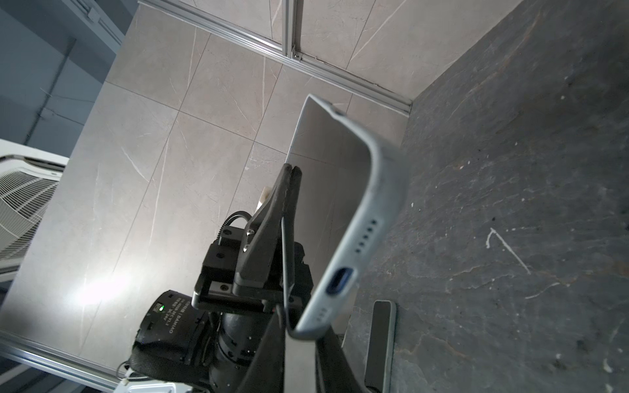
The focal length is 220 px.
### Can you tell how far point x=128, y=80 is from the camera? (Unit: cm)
69.4 cm

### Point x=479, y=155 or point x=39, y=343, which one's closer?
point x=479, y=155

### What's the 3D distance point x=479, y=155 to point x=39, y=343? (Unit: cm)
113.6 cm

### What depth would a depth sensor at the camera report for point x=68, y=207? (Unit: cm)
65.2 cm

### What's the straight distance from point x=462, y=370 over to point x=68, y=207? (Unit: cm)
97.7 cm

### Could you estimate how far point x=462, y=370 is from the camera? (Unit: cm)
26.0 cm

